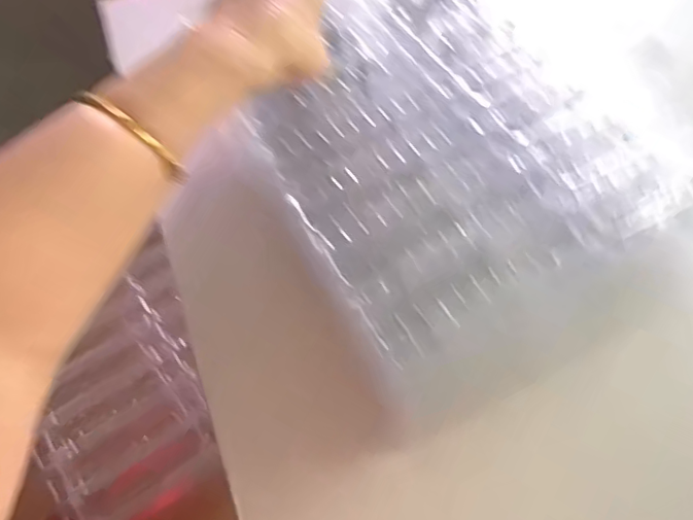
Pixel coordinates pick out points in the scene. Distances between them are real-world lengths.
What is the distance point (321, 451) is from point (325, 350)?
8.0 cm

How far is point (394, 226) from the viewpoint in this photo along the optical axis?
424 millimetres

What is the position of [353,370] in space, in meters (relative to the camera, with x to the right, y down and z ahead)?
(0.006, 0.089, 0.461)

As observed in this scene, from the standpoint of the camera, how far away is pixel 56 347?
32.4cm

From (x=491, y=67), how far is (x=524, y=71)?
0.030m

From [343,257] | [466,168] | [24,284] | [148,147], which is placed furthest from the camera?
[466,168]

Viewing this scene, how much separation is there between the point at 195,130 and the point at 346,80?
201 mm

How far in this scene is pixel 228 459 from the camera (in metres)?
0.449

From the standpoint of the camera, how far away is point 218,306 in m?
0.465

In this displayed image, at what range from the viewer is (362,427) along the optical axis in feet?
1.495

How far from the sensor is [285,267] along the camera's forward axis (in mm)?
456

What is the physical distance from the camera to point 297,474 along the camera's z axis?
1.473 feet

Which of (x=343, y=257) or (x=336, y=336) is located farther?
(x=336, y=336)

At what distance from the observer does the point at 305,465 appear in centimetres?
45.1

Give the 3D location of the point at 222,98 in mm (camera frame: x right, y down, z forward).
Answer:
(-75, -99, 366)

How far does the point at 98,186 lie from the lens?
1.033ft

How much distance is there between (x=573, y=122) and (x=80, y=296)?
0.379m

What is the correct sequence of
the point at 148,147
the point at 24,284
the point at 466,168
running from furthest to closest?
the point at 466,168 → the point at 148,147 → the point at 24,284

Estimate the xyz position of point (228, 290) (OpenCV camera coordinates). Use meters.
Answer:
(-0.093, 0.025, 0.465)

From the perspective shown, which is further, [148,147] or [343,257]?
[343,257]

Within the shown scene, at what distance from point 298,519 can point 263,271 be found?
0.194 m

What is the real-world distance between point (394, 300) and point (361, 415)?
0.397 ft
